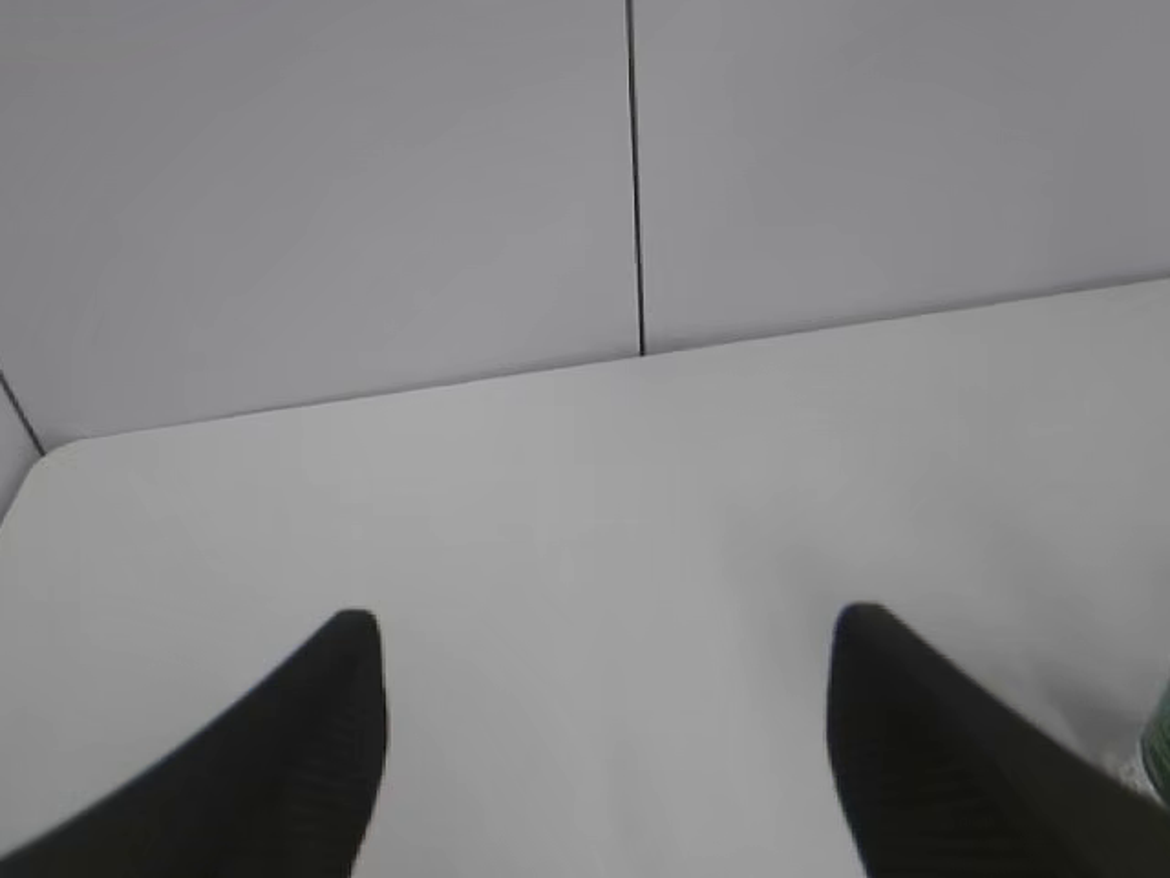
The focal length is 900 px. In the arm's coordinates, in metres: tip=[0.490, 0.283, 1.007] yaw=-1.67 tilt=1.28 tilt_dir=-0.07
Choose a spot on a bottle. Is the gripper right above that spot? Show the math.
Bottle: at (1156, 741)
Where the gripper would land: below the picture
Gap right in the picture ≈ 0.175 m
Gap up in the picture ≈ 0.107 m
Picture right, in the arm's axes = (cos(yaw), sin(yaw)) = (cos(-1.67), sin(-1.67)) = (-0.099, -0.995)
Picture up, in the arm's axes = (-sin(yaw), cos(yaw)) = (0.995, -0.099)
Move = gap right × picture right + gap up × picture up = 0.175 × (-0.099, -0.995) + 0.107 × (0.995, -0.099) = (0.089, -0.185) m
Target = tip + move = (0.490, 0.283) + (0.089, -0.185) = (0.579, 0.098) m
Distance to move = √(0.089² + (-0.185)²) = 0.205 m
Lined up (within 0.02 m)? 0.205 ≥ 0.02, so no
